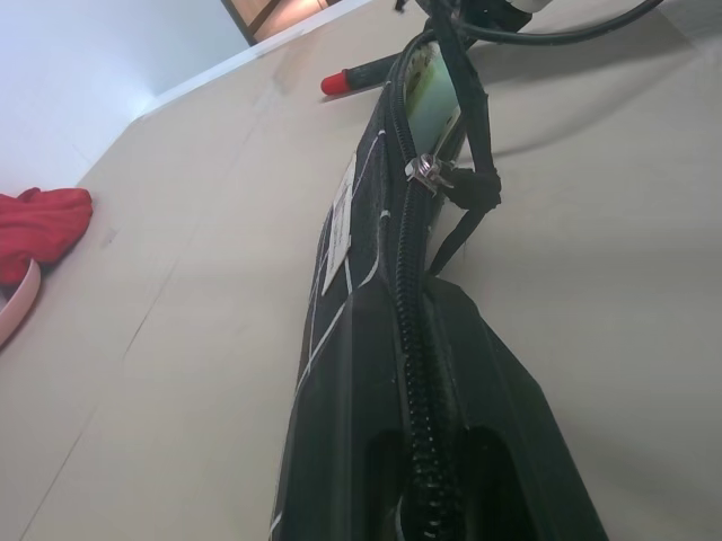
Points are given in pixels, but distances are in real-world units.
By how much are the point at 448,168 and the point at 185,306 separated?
242 millimetres

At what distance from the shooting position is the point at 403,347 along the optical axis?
0.070 m

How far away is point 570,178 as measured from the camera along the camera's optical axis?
0.202 metres

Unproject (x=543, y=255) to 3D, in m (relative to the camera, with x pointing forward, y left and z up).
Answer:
(0.181, -0.074, 0.005)

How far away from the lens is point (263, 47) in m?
0.723

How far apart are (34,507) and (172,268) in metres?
0.168

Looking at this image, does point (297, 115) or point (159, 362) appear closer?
point (159, 362)

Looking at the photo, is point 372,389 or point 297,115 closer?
point 372,389

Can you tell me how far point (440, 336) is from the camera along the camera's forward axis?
0.070 meters

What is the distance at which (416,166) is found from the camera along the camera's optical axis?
0.333 feet

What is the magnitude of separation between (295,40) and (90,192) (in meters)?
0.363

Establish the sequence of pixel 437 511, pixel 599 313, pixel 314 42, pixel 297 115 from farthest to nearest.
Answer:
pixel 314 42 > pixel 297 115 > pixel 599 313 > pixel 437 511

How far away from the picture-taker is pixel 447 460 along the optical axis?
6.1 centimetres

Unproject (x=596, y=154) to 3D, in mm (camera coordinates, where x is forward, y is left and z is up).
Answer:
(203, -108, 52)

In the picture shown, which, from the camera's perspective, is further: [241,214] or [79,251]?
[79,251]

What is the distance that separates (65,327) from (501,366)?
0.398m

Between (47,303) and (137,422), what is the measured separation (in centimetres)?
25.3

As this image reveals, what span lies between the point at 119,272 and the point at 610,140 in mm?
379

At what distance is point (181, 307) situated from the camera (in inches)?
11.67

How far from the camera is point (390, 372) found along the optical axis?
0.212 ft

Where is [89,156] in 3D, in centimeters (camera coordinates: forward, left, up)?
(72.3, 44.1, 18.4)

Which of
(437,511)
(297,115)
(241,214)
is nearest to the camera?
(437,511)

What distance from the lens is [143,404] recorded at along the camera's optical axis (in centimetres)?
24.7
